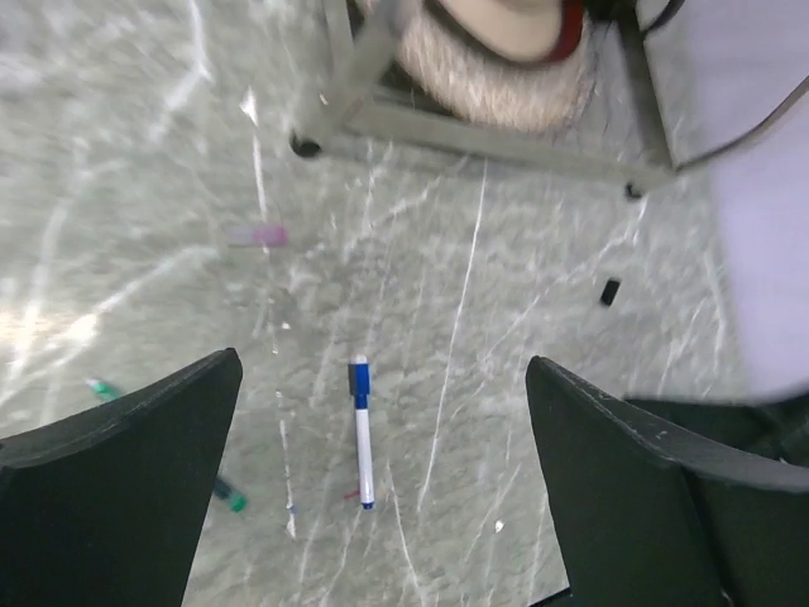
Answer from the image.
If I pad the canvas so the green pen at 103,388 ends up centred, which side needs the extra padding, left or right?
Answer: Left.
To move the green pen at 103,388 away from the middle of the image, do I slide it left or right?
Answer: Left.
